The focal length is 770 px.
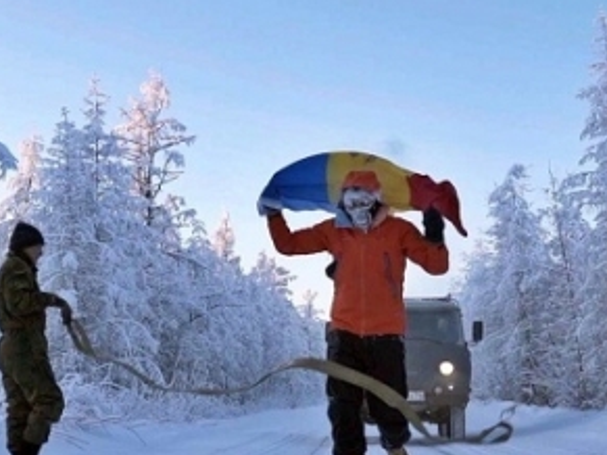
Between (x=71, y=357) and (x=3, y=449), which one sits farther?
(x=71, y=357)

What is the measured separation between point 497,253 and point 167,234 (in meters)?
21.2

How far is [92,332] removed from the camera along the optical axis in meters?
23.9

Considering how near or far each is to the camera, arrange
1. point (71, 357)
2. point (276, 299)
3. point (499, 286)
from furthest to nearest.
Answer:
point (276, 299)
point (499, 286)
point (71, 357)

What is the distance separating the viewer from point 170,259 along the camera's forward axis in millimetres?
29061

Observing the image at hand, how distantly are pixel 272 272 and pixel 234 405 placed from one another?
4498 cm

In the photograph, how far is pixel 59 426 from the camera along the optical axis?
955 cm

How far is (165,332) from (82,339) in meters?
23.7

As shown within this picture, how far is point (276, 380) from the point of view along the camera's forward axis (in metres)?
46.5

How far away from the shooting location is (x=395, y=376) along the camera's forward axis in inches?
201

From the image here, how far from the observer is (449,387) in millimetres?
12443

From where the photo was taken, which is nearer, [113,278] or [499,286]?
[113,278]

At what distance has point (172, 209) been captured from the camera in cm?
3076

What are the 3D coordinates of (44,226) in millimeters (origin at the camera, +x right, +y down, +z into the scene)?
(-8135, -4, 24866)

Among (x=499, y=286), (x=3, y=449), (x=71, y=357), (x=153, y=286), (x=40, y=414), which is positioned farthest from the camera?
(x=499, y=286)

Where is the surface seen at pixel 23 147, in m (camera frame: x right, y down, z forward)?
(-19.12, -5.45, 54.44)

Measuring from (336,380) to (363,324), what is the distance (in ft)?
1.39

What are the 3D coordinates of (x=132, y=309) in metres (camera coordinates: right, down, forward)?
(-5.52, 2.70, 25.22)

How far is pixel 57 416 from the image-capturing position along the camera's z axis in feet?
19.3

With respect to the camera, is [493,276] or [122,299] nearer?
[122,299]

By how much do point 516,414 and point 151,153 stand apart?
55.1 ft

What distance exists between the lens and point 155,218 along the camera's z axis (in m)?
29.8

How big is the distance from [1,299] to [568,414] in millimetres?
13530
